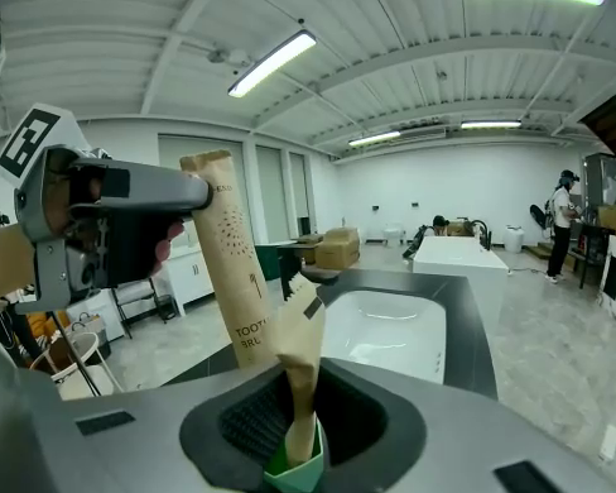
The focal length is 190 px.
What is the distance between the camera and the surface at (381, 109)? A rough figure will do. Roughly 339 cm.
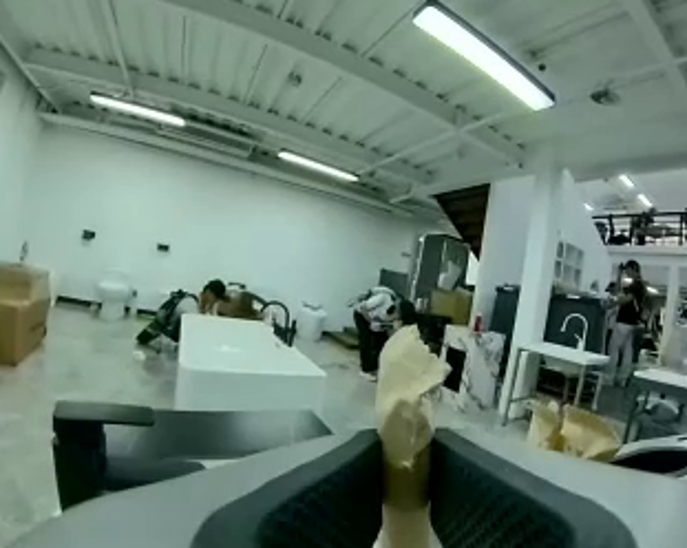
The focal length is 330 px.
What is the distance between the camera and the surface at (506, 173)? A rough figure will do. Roughly 380 cm.
